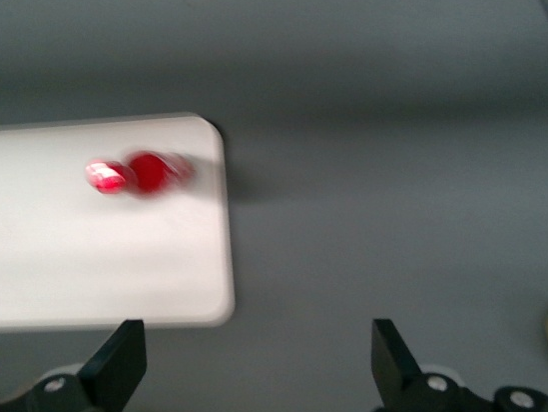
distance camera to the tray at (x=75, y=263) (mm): 536
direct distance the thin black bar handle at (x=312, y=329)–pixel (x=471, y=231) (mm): Not in frame
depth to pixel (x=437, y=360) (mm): 507
